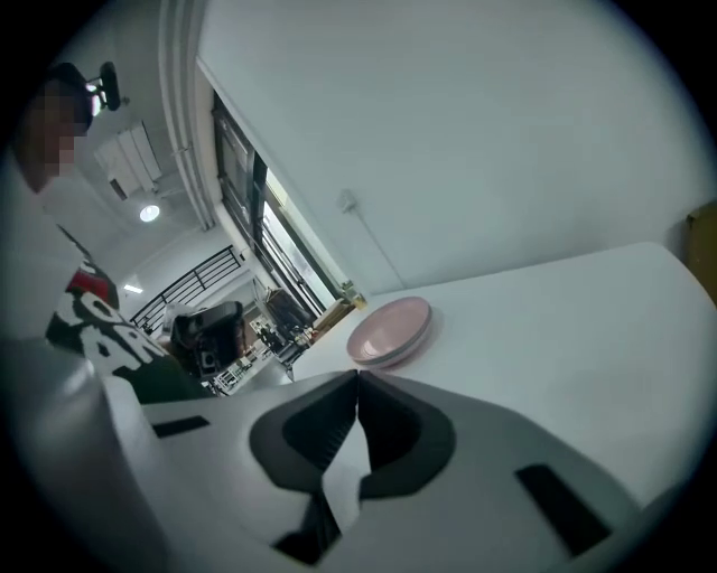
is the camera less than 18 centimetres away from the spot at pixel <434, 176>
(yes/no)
No
